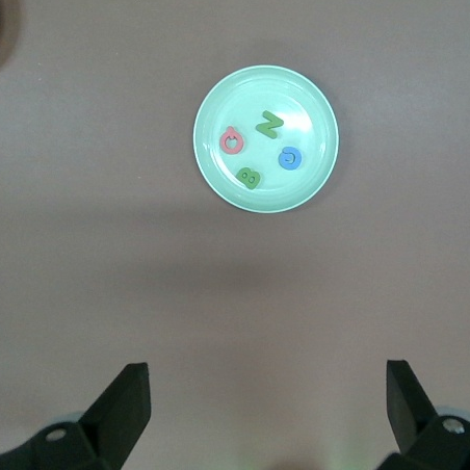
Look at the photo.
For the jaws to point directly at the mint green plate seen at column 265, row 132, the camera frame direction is up.
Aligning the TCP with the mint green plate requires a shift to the left.
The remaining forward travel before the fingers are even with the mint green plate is 42.2 cm.
